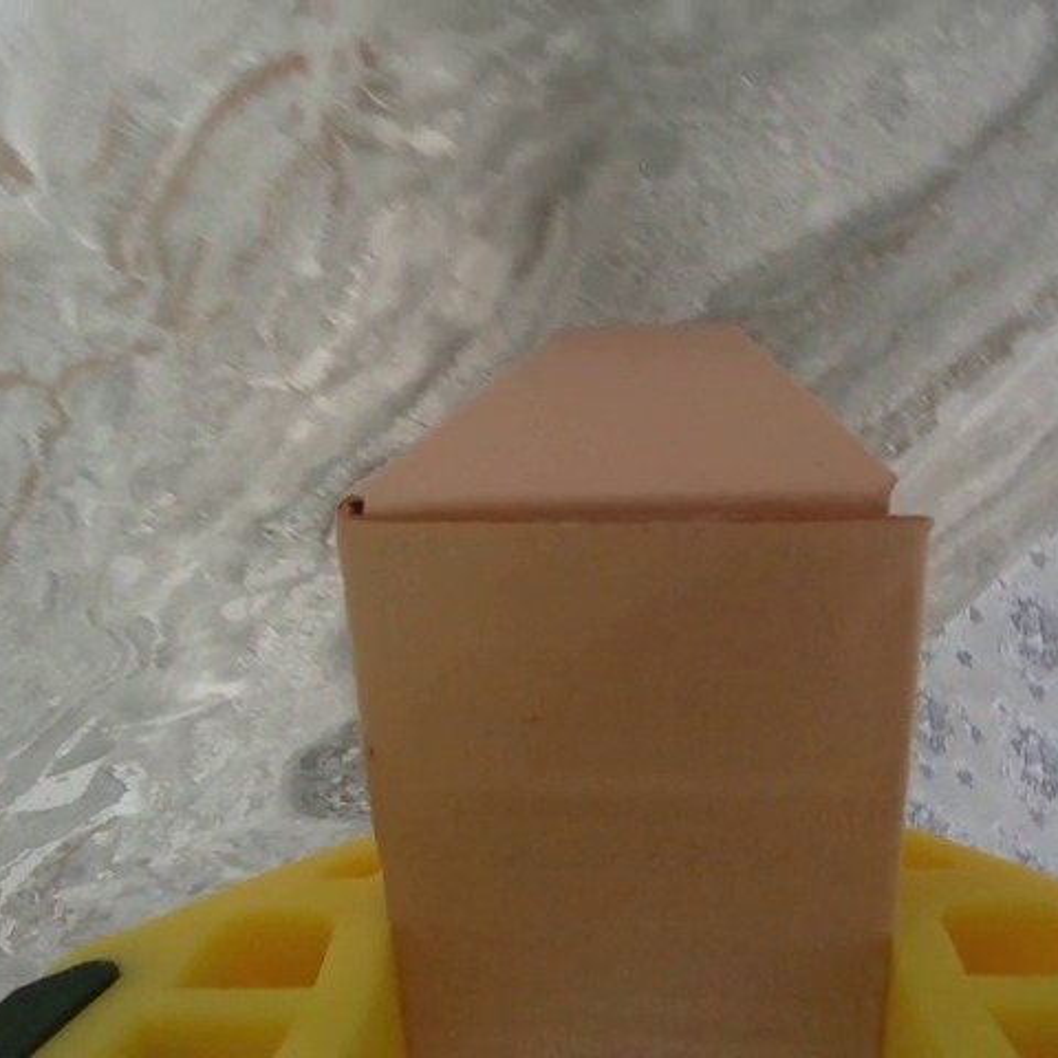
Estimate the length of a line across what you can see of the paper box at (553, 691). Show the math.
True span ≈ 4.1 cm
Edges: (358, 691), (913, 691)
Span in the image = 913 - 358 = 555 px
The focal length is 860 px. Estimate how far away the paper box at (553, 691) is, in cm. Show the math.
Distance = focal length * true span / span in the image = 860 * 4.1 / 555 = 6.4 cm
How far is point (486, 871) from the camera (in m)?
0.068
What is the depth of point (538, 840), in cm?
6.7
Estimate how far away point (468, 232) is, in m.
0.185
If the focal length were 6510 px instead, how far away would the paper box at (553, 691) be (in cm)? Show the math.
Distance = focal length * true span / span in the image = 6510 * 4.1 / 555 = 48.1 cm
